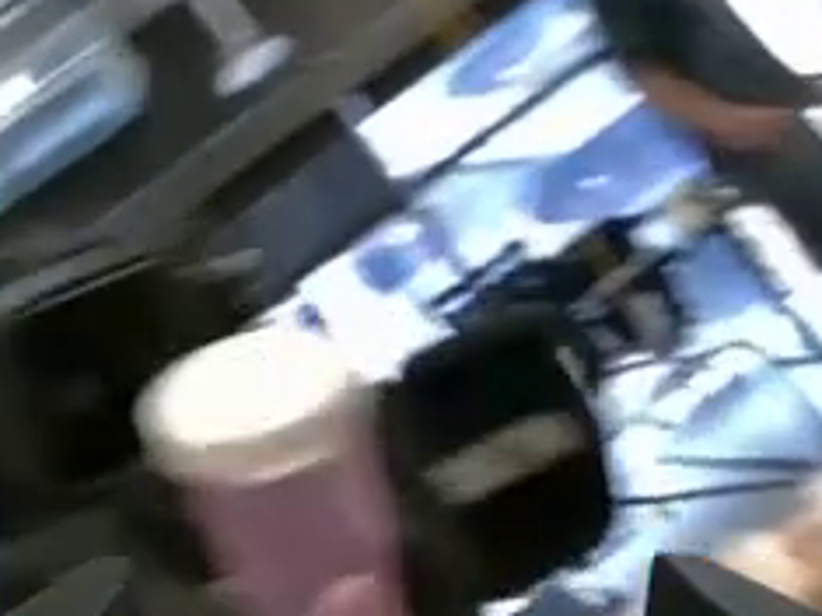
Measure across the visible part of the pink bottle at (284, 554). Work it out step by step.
Physical size ≈ 2.6 cm
Edges: (225, 585), (391, 501)
Apparent size = √((391 - 225)² + (585 - 501)²) = 186 px
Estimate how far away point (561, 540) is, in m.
0.262
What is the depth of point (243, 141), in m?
4.082
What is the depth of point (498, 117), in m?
3.962
